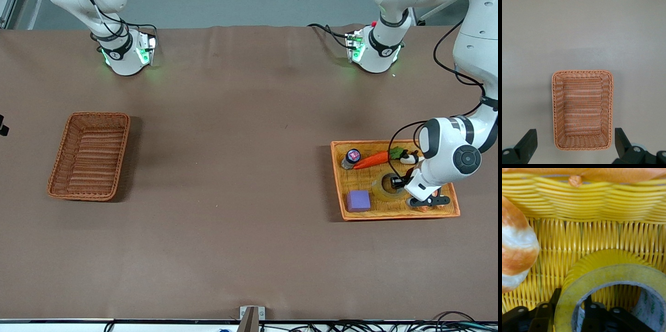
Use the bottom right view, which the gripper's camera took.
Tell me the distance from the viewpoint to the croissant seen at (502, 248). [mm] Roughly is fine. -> Roughly 97 mm
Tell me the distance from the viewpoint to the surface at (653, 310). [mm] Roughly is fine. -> Roughly 131 mm
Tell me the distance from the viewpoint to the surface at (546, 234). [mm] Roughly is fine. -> Roughly 144 mm
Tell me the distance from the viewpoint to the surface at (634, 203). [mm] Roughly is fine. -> Roughly 108 mm
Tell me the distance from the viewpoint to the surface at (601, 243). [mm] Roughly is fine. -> Roughly 146 mm
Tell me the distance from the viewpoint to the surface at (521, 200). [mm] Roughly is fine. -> Roughly 107 mm
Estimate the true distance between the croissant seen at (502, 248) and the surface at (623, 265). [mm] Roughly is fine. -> Roughly 92 mm
